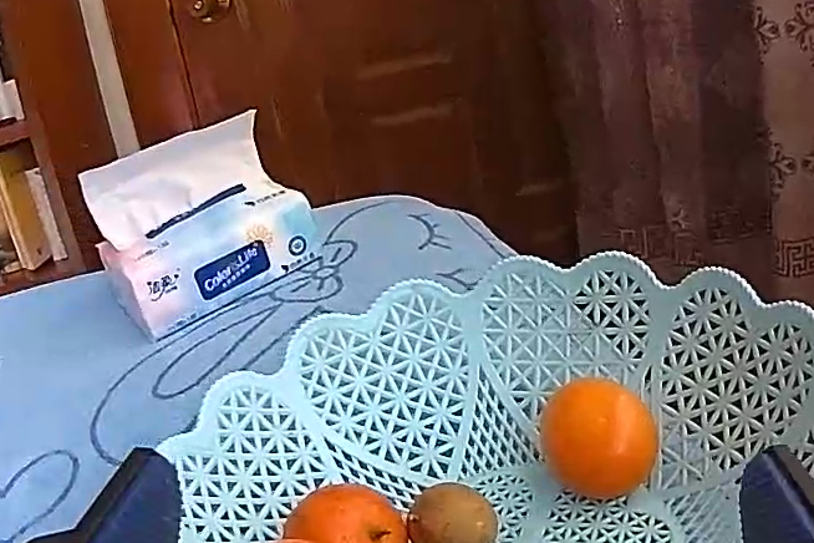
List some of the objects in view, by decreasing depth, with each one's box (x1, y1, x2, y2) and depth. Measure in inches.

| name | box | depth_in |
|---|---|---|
| tissue pack | [80, 111, 316, 339] | 18.0 |
| orange fruit | [539, 376, 658, 499] | 9.3 |

